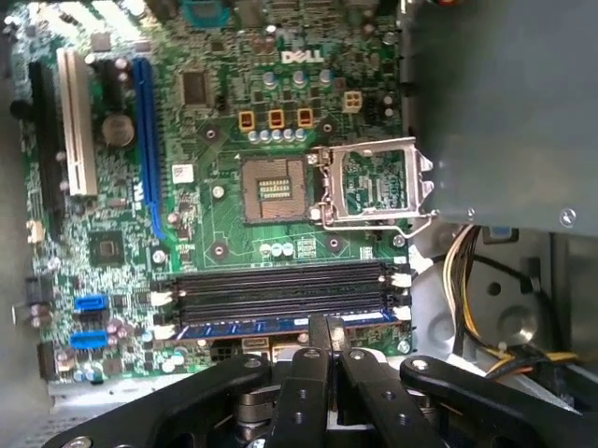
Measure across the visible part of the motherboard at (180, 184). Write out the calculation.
Real size ≈ 24.1 cm
Edge pixels: (27, 194), (411, 170)
Apparent size = √((411 − 27)² + (194 − 170)²) = 385 px
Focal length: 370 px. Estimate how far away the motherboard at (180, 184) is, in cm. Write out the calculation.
Distance = focal length × real size ÷ apparent size = 370 × 24.1 ÷ 385 = 23.2 cm
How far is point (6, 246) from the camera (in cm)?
21.6
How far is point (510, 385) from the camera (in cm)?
21.6
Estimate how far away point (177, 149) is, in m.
0.235
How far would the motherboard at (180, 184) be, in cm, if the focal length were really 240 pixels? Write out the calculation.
Distance = focal length × real size ÷ apparent size = 240 × 24.1 ÷ 385 = 15.0 cm
